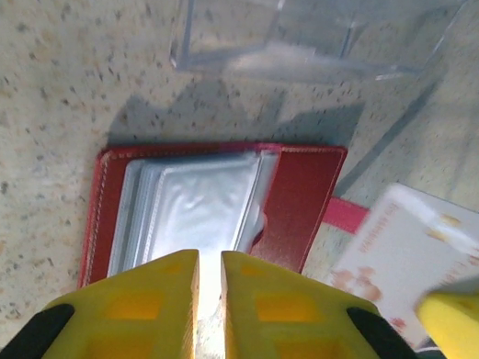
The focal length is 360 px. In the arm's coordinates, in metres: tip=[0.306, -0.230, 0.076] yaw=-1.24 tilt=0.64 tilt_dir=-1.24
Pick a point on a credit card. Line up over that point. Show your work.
Credit card: at (403, 249)
Spot straight below the gripper: (118, 171)
Offset right in the image ≈ 0.093 m
Offset up in the image ≈ -0.037 m
Image right, in the arm's axes = (cos(yaw), sin(yaw)) = (cos(-1.24), sin(-1.24)) = (0.325, -0.946)
Image up, in the arm's axes = (-sin(yaw), cos(yaw)) = (0.946, 0.325)
Move = offset right * image right + offset up * image up = 0.093 * (0.325, -0.946) + (-0.037) * (0.946, 0.325) = (-0.005, -0.100) m
Goal = tip + move = (0.306, -0.230) + (-0.005, -0.100) = (0.301, -0.330) m
Length of the move = sqrt((-0.005)^2 + (-0.100)^2) = 0.100 m
Lined up before moving (within 0.02 m)? 0.100 >= 0.02, so no
